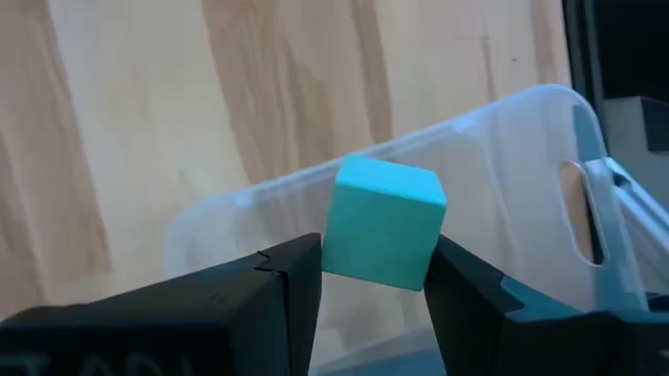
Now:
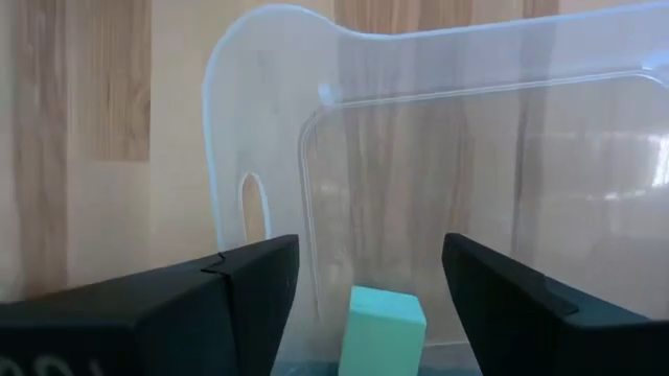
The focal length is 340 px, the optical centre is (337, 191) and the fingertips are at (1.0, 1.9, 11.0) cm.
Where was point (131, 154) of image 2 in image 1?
[97, 267]
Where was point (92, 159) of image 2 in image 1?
[65, 279]
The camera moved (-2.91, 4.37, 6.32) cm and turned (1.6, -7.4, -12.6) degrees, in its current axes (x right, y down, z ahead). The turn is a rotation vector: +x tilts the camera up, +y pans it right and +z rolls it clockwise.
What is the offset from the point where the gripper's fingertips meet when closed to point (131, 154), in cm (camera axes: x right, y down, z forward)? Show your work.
Match in image 1: (97, 267)
Lens distortion: small
With the camera's turn undone = (97, 267) rotated by (-1.6, 7.4, 12.6) degrees = (146, 225)
Parallax in y = 225 − 154 = 71 px
Pixels from centre = 225 − 191 = 34 px
Depth = (focal length × move down − pixels from centre × move ahead) ÷ parallax = (340 × 4.37 − 34 × 6.32) ÷ 71 = (1485.8 − 214.88) ÷ 71 = 1270.92 ÷ 71 = 17.9 cm
Right of the camera ≈ -11.0 cm
Down from the camera ≈ -2.0 cm
Offset = (right, down, depth) − fingertips = (-11.0, -2.0, 17.9) − (1.0, 1.9, 11.0) = (-12.0, -3.9, 6.9) cm
Would closing now pinch that exact spot? no
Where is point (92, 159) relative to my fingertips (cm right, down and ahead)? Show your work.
Match in image 1: (65, 279)
Lens distortion: small
With the camera's turn undone = (65, 279) rotated by (-1.6, 7.4, 12.6) degrees = (117, 229)
Parallax in y = 229 − 159 = 70 px
Pixels from centre = 229 − 191 = 38 px
Depth = (focal length × move down − pixels from centre × move ahead) ÷ parallax = (340 × 4.37 − 38 × 6.32) ÷ 70 = (1485.8 − 240.16) ÷ 70 = 1245.64 ÷ 70 = 17.8 cm
Right of the camera ≈ -13.0 cm
Down from the camera ≈ -1.7 cm
Offset = (right, down, depth) − fingertips = (-13.0, -1.7, 17.8) − (1.0, 1.9, 11.0) = (-14.0, -3.6, 6.8) cm
Would closing now pinch that exact spot? no
